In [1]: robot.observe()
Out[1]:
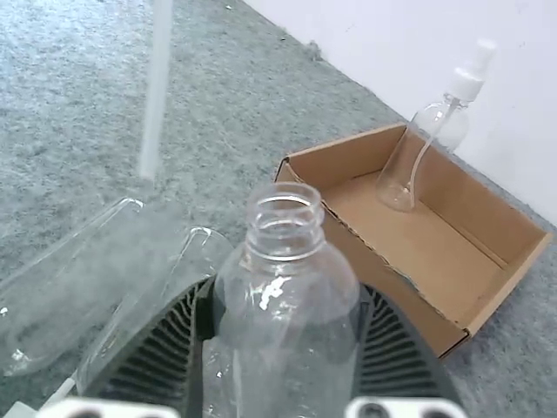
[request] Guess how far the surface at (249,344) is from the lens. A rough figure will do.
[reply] About 11 centimetres
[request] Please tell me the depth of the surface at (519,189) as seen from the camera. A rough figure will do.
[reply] About 44 centimetres
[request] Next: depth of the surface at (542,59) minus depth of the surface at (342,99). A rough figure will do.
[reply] About -10 centimetres
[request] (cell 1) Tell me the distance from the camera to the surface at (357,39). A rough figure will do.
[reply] About 52 centimetres
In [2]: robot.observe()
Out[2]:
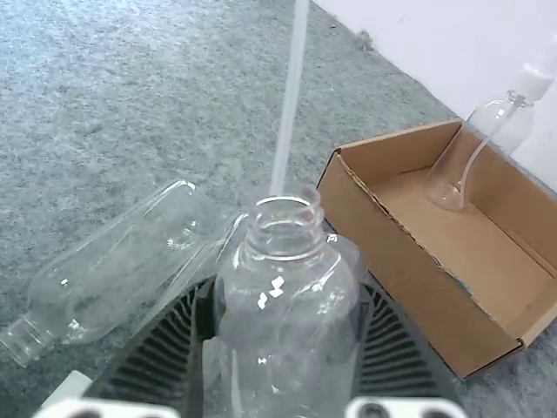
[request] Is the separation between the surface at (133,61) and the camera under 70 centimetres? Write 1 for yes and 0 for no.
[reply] 1
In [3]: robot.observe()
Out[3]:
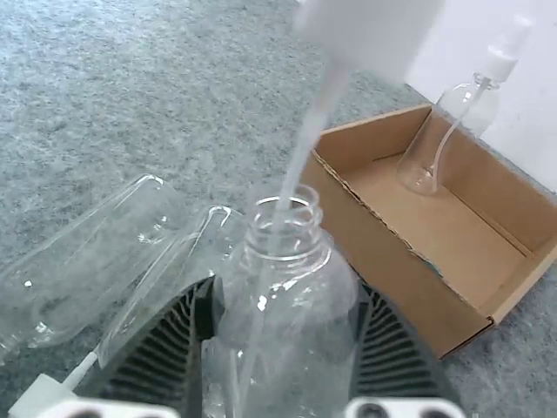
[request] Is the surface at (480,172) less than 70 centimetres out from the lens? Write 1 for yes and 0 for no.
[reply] 1
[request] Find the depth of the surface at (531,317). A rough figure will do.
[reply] About 29 centimetres
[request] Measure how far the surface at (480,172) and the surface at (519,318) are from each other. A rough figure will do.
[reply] About 12 centimetres
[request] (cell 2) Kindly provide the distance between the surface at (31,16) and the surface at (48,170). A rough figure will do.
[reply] About 21 centimetres
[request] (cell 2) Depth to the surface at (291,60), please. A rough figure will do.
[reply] About 44 centimetres
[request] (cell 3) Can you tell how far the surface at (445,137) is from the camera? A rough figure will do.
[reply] About 31 centimetres
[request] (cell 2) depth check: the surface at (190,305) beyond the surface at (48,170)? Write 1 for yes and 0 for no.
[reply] 0
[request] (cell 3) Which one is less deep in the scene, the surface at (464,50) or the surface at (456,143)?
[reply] The surface at (456,143)
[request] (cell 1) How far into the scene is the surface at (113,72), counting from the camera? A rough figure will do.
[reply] About 38 centimetres
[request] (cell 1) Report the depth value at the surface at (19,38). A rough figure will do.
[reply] About 37 centimetres
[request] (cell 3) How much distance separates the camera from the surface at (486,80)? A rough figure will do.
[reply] About 28 centimetres
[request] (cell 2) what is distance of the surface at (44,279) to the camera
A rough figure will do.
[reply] About 20 centimetres
